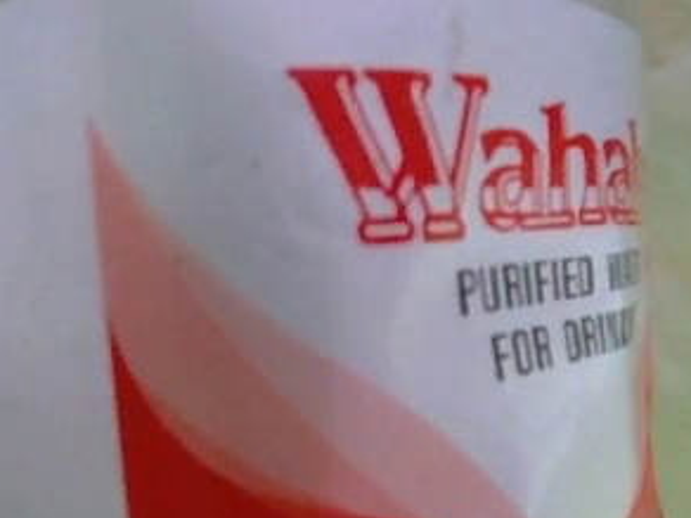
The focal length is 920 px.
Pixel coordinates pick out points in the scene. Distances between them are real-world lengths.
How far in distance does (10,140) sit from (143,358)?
17 millimetres

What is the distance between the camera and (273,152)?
58 millimetres

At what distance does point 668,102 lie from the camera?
0.534ft

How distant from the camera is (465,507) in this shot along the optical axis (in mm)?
60

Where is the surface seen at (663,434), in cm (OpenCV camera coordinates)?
(5.6, 3.1, 16.3)

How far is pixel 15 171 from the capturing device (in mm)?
60

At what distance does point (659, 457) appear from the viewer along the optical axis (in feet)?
0.536

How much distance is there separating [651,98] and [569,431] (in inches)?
4.38

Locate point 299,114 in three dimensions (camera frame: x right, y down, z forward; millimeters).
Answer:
(-3, -9, 59)

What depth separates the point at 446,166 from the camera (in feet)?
0.204

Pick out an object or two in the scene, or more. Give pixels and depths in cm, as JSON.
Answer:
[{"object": "white-and-red label", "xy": [256, 306], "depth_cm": 5.7}]

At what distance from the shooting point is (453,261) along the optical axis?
61 mm

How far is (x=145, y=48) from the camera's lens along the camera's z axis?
58 mm
